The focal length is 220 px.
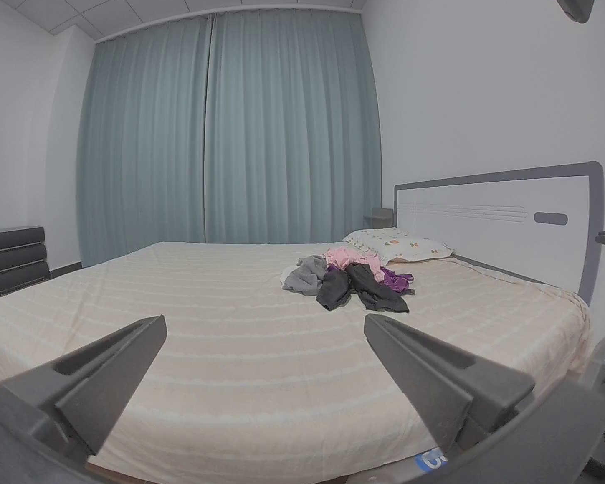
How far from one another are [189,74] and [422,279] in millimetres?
2511

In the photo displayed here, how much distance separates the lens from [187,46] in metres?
1.49

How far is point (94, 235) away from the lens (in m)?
1.72

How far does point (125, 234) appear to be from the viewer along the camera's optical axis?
5.832ft

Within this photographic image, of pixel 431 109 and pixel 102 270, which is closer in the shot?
pixel 102 270

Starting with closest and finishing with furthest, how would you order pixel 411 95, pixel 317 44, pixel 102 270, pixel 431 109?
1. pixel 102 270
2. pixel 431 109
3. pixel 411 95
4. pixel 317 44

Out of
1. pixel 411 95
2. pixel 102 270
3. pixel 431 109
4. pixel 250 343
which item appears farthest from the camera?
pixel 411 95

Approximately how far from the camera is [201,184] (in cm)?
180.1

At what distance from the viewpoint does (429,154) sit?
1308 mm

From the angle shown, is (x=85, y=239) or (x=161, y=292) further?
(x=85, y=239)

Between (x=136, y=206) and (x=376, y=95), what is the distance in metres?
2.68

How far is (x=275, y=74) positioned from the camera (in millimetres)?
1703

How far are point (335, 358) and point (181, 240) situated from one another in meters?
1.89

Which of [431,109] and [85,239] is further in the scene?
[85,239]

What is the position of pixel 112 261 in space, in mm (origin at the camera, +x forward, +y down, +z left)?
(940, 143, 1060)

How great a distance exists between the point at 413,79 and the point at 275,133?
123.8cm

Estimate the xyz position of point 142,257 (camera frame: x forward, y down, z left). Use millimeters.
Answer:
(1072, 119, 937)

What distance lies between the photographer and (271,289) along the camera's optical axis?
787mm

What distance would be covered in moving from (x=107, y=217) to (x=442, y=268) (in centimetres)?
284.7

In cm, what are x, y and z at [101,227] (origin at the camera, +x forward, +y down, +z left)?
(172.1, -9.6, 214.4)

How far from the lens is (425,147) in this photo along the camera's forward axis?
1332mm

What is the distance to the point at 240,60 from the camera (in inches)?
63.82

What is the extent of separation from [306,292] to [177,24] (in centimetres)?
298.7
